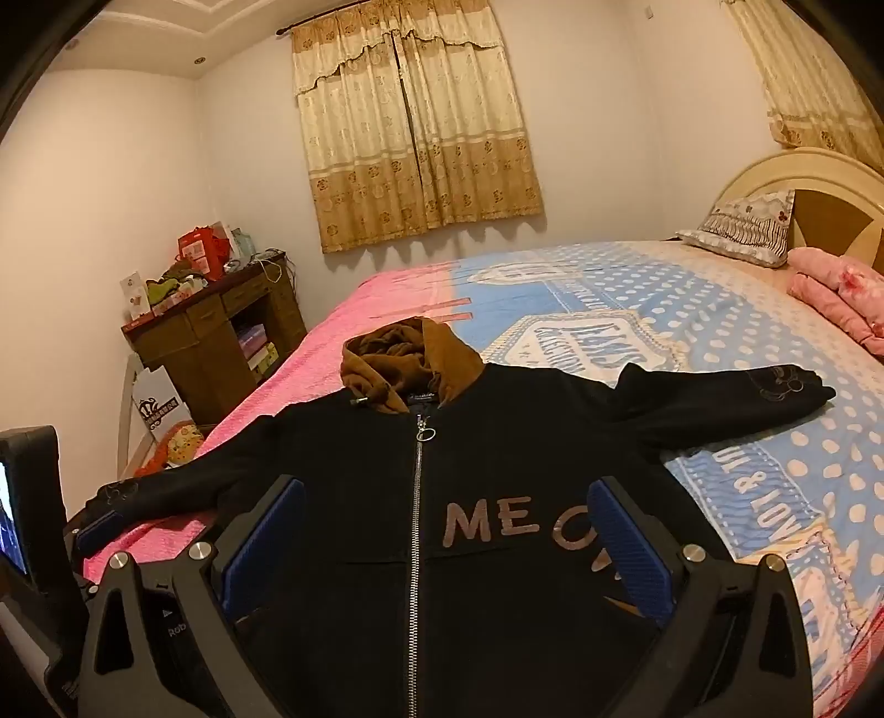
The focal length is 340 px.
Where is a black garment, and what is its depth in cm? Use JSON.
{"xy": [520, 632], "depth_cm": 17.4}
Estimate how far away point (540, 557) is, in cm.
22.3
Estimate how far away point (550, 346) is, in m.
0.519
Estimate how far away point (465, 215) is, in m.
1.789
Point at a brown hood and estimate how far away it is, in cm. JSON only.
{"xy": [415, 355], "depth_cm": 47.0}
